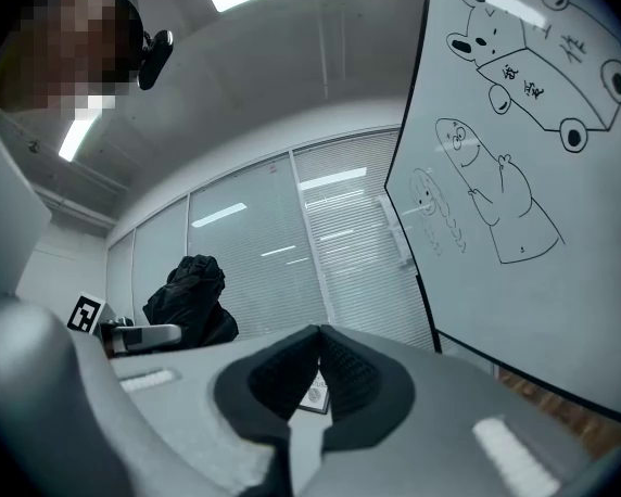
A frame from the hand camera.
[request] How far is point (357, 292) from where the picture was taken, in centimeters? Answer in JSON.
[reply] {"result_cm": 100.5}
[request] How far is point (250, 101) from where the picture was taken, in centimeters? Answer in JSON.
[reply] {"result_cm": 172.0}
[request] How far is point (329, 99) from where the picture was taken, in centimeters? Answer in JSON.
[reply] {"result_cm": 147.6}
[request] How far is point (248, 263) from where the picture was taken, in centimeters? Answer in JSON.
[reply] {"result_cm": 118.6}
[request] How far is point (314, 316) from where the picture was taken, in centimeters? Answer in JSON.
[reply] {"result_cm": 101.9}
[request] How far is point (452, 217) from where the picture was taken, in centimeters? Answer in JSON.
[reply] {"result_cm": 42.7}
